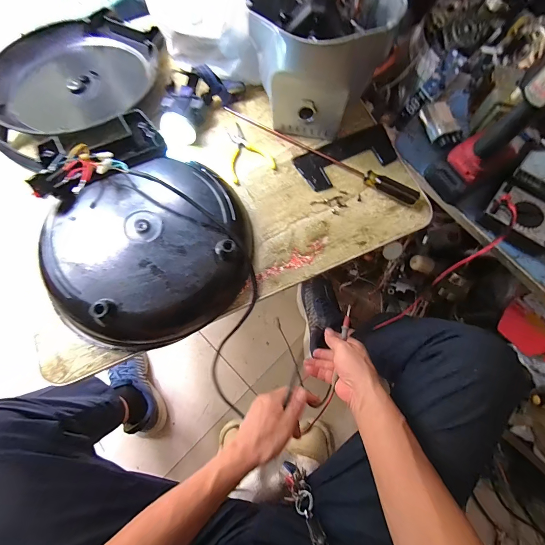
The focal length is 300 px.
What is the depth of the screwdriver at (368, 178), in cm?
52.3
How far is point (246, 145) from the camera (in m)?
0.536
